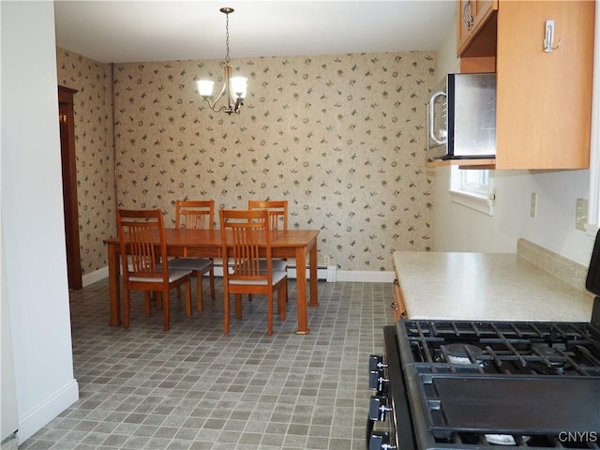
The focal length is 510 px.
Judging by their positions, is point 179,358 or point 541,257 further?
point 179,358

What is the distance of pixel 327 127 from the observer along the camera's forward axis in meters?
5.74

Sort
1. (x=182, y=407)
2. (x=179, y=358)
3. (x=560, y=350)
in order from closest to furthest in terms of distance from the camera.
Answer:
(x=560, y=350) → (x=182, y=407) → (x=179, y=358)

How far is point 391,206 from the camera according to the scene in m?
5.74

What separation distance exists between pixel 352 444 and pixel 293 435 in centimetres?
28

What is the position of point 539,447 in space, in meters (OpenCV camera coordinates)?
(0.37, 0.35, 0.80)

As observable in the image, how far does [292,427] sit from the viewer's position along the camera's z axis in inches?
98.7

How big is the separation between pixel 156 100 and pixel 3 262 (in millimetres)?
4195

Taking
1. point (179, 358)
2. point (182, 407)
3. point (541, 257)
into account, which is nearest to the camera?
point (541, 257)

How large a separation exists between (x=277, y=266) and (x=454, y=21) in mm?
2545

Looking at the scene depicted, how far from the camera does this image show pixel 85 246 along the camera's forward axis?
5668 millimetres

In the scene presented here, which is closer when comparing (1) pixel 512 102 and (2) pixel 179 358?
(1) pixel 512 102

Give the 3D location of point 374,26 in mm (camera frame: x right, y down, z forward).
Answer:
(659, -1754, 4535)

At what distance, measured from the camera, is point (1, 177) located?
2244mm

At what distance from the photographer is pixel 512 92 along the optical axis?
169cm

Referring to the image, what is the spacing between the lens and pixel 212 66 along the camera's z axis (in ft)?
19.3

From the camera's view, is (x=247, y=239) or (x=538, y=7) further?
(x=247, y=239)

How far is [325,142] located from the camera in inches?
227

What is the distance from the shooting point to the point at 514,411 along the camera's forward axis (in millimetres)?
901

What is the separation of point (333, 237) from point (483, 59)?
3.70 m

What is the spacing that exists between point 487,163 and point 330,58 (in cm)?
418

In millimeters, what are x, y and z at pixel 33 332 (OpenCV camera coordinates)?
(-1299, 523, 2496)

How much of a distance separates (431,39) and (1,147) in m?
4.06
